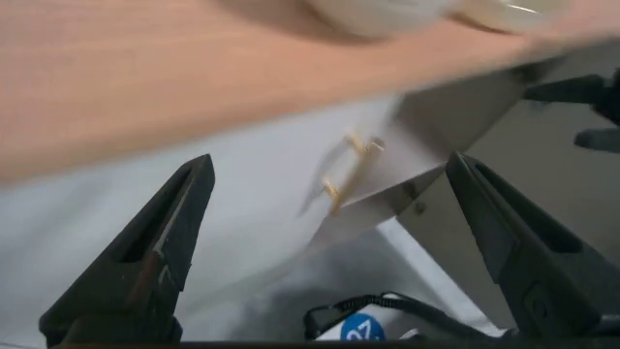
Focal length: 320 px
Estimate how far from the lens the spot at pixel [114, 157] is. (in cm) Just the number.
13.6
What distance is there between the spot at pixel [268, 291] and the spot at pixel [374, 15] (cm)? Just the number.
76.7
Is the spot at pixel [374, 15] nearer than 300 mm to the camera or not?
Yes.
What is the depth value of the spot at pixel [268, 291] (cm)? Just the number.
83.0
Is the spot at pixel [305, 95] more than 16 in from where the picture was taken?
No.
